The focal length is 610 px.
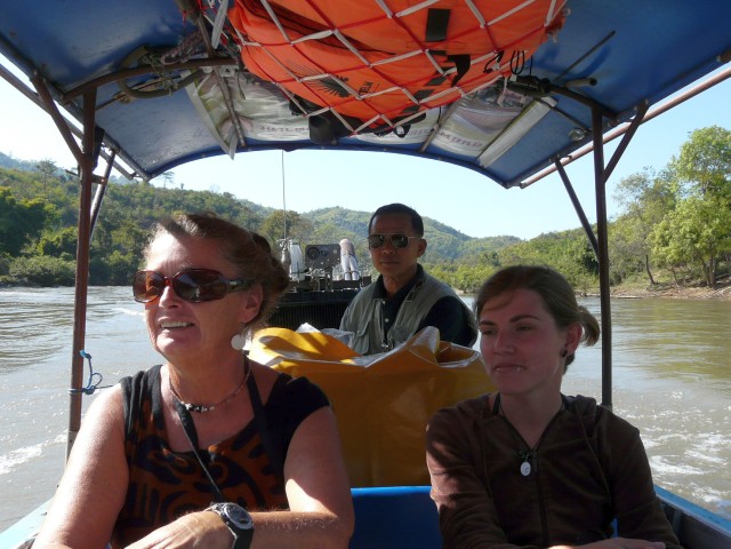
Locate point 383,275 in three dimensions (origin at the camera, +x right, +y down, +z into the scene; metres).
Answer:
(0.09, 0.00, 2.93)

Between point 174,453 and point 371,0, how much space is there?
3.71 ft

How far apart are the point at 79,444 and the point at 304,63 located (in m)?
1.12

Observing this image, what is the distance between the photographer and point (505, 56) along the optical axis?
1.69 m

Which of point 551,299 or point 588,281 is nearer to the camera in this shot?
point 551,299

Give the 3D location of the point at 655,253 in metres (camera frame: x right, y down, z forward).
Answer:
(20.67, -1.51, 43.41)

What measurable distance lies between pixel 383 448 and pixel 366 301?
1359mm

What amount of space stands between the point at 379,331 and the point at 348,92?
130 centimetres

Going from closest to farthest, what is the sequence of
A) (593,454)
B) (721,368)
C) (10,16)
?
(593,454) < (10,16) < (721,368)

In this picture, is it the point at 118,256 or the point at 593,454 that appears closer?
the point at 593,454

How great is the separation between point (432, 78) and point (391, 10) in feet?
1.10

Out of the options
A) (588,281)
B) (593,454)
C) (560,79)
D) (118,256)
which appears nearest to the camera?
(593,454)

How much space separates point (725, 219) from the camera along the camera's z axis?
3866 centimetres

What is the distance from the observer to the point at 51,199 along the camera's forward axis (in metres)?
71.2

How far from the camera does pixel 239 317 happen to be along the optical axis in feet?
5.03

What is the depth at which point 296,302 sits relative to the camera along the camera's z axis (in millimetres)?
5004

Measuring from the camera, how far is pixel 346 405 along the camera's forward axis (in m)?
1.74

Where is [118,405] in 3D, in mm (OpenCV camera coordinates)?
(-587, 310, 1443)

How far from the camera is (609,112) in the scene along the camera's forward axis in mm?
2932

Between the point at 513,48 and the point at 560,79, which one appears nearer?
the point at 513,48

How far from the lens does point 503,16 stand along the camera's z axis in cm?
147

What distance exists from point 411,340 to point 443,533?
56cm

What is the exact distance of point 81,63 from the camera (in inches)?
97.9
